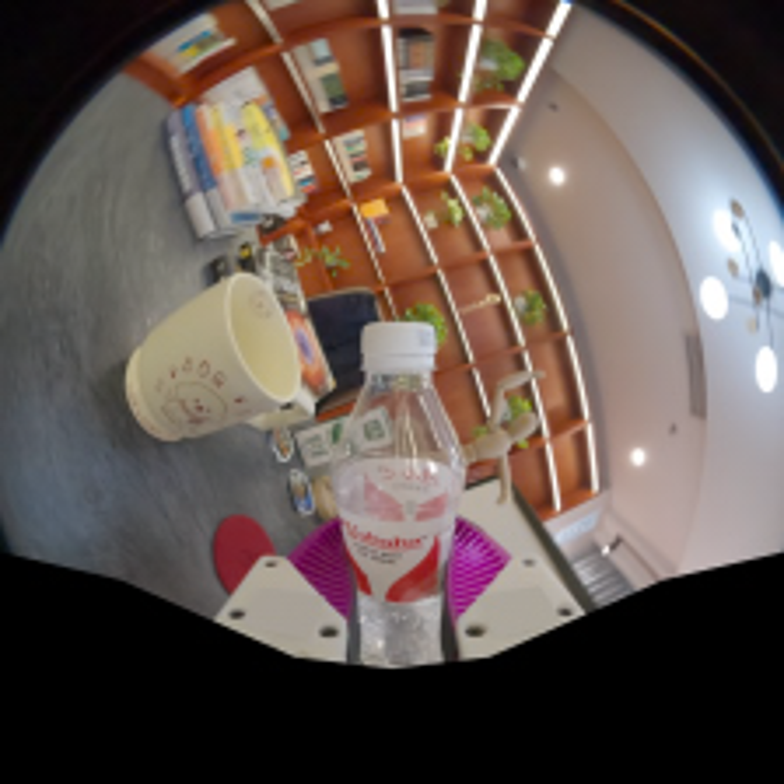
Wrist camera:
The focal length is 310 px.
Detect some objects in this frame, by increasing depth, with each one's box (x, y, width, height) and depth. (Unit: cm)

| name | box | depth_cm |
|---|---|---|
| cream paper cup | [126, 273, 175, 168] | 13.4 |
| red round coaster | [214, 514, 62, 81] | 21.7 |
| book | [256, 245, 80, 161] | 42.2 |
| green potted plant | [472, 186, 39, 42] | 206.8 |
| green potted plant | [424, 192, 42, 36] | 210.9 |
| green potted plant | [472, 396, 60, 52] | 219.2 |
| green potted plant | [511, 290, 35, 36] | 219.3 |
| green potted plant | [402, 304, 46, 42] | 219.4 |
| green potted plant | [298, 245, 52, 31] | 225.6 |
| wooden bookshelf | [126, 0, 469, 522] | 229.2 |

